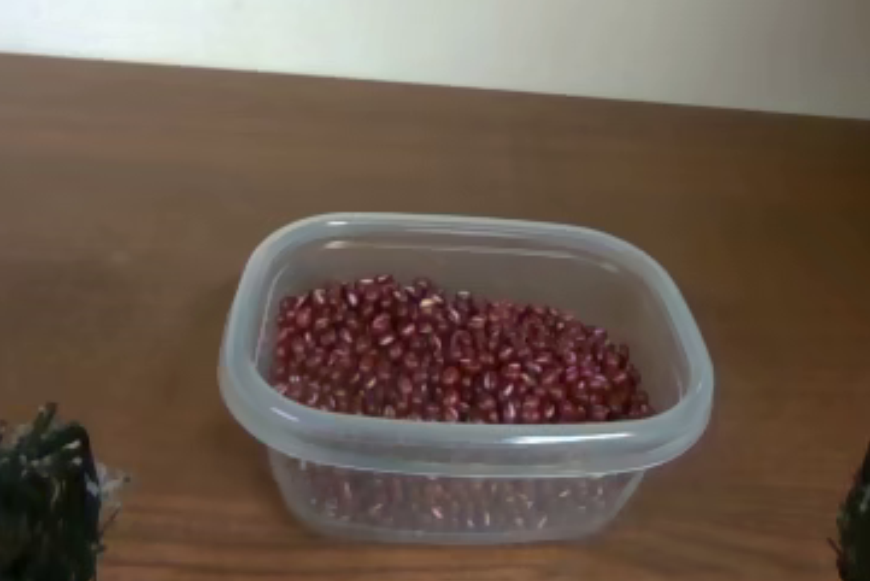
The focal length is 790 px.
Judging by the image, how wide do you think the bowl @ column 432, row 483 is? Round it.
About 15 centimeters across.

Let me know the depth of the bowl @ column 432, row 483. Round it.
The camera is 24 centimeters from the bowl @ column 432, row 483.

